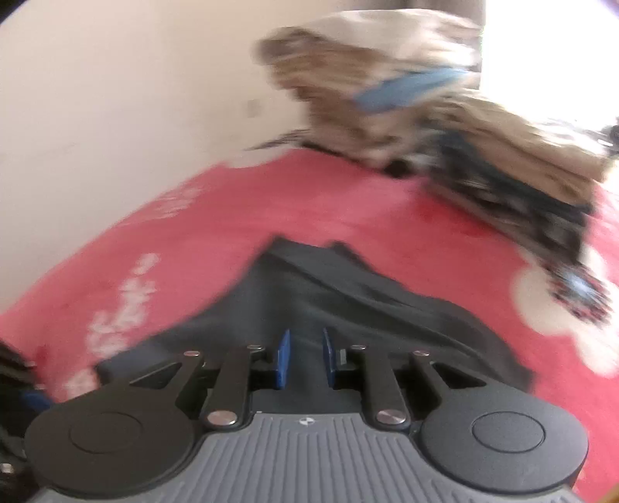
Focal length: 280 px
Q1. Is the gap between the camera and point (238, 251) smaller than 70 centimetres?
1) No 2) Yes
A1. 2) Yes

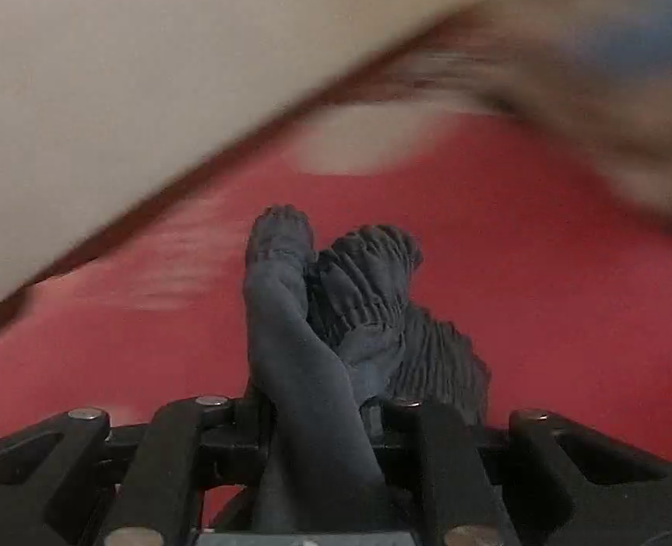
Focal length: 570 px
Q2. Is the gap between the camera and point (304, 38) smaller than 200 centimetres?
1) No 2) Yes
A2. 2) Yes

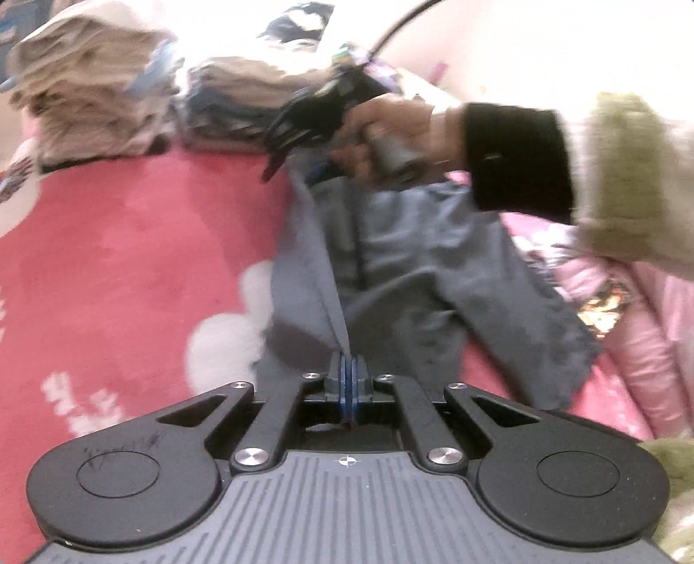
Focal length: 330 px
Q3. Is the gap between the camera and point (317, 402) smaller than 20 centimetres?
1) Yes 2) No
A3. 1) Yes

